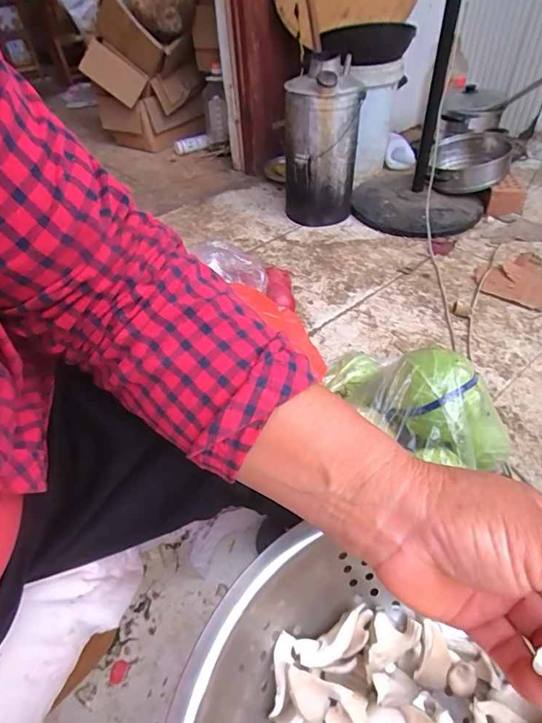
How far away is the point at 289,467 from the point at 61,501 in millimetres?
222

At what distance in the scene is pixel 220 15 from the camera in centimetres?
123.6

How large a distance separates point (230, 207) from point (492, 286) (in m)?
0.832

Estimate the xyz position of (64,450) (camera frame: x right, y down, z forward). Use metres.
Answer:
(-0.162, 0.070, 0.339)

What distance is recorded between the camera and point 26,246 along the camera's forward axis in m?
0.202

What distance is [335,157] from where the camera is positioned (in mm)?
1165

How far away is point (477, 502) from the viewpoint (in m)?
0.191

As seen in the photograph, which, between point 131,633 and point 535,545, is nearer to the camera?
point 535,545

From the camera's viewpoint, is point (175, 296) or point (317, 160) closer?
point (175, 296)

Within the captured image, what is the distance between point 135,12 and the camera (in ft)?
4.469

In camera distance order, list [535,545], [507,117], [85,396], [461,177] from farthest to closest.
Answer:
[507,117]
[461,177]
[85,396]
[535,545]

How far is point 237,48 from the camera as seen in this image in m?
1.265

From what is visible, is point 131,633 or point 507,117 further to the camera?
point 507,117

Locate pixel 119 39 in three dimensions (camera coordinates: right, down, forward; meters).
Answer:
(-0.529, -1.126, 1.503)

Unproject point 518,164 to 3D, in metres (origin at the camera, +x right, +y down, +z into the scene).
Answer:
(0.849, -0.676, 1.477)

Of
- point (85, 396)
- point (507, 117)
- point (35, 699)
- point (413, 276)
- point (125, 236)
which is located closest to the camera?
point (125, 236)

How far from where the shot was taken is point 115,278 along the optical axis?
0.798 ft

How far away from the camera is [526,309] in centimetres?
101.6

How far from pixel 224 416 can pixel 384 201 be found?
50.86 inches

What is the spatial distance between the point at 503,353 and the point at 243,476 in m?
0.865

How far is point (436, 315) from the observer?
1.033 m

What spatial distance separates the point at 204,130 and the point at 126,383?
1.780 meters

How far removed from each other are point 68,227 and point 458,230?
127.3 centimetres
